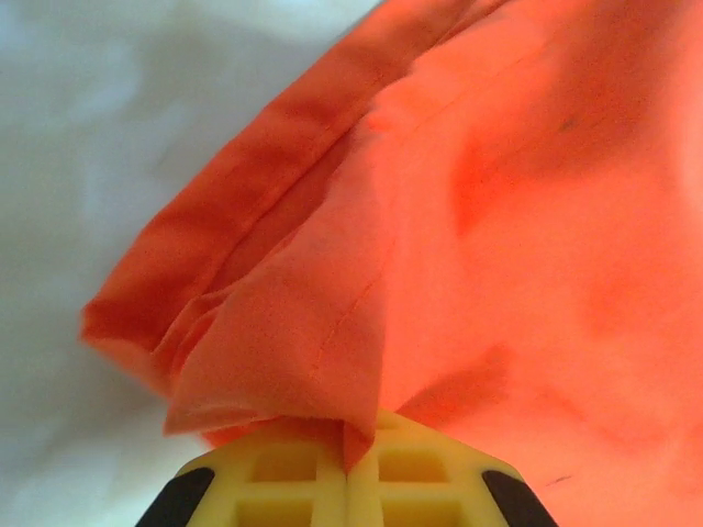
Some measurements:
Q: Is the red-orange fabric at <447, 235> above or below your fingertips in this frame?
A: Above
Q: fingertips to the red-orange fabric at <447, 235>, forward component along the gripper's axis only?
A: 4.7 cm
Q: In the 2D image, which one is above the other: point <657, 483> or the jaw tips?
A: The jaw tips
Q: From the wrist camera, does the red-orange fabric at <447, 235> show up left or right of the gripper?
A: Right
